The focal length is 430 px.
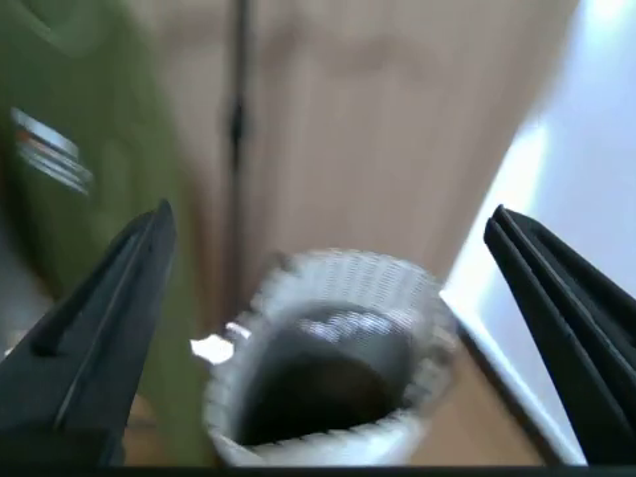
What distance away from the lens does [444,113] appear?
961 mm

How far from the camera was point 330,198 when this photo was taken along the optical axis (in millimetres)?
997

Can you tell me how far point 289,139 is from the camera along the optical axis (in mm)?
857

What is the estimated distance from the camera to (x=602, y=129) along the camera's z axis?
892mm

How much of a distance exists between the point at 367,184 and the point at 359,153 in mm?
96

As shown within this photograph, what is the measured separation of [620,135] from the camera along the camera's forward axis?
0.87 metres

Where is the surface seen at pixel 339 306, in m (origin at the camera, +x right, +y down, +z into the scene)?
(0.047, 0.148, 0.938)

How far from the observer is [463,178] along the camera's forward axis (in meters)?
1.09

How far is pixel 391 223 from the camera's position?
112.9cm

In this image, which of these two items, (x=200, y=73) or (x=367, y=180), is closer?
(x=200, y=73)

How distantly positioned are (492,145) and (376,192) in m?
0.30

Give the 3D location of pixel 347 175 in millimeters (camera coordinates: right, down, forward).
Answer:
(66, -142, 976)

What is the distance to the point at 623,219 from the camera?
894 mm

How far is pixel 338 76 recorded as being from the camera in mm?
810

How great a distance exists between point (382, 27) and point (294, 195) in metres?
0.37

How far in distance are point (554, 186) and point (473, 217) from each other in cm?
24.5

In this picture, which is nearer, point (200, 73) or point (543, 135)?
point (200, 73)

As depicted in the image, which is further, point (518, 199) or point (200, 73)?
point (518, 199)

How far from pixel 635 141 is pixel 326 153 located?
600mm

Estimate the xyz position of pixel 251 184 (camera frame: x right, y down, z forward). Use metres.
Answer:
(-0.140, -0.112, 0.895)

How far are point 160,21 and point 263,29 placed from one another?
0.529 ft
